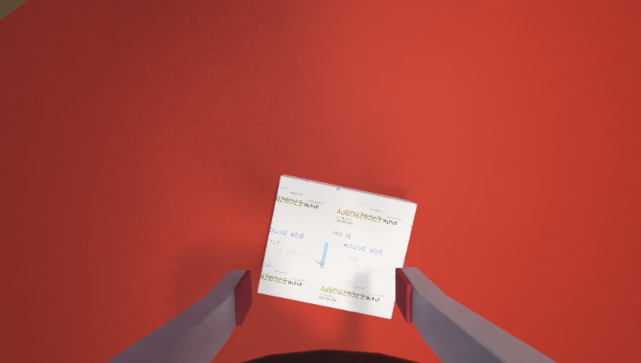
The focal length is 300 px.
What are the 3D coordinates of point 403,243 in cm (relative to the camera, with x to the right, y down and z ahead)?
(5.8, 4.3, 20.5)

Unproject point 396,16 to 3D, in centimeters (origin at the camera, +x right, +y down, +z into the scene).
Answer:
(5.7, -12.4, 22.2)

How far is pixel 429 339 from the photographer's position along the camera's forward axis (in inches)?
4.10

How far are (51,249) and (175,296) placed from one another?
0.102 m

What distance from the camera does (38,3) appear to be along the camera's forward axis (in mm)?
219

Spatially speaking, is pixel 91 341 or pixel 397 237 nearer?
pixel 397 237

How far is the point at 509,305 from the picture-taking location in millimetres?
237

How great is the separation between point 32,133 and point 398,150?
0.918 ft

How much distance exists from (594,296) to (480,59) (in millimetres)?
210

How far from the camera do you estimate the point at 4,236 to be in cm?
22.9

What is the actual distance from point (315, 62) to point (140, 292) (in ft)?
0.738

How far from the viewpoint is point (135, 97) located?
22.4 cm

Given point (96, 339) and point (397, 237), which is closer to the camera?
point (397, 237)

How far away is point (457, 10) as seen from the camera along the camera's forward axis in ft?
0.730

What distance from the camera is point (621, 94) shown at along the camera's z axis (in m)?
0.228

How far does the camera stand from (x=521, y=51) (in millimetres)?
225
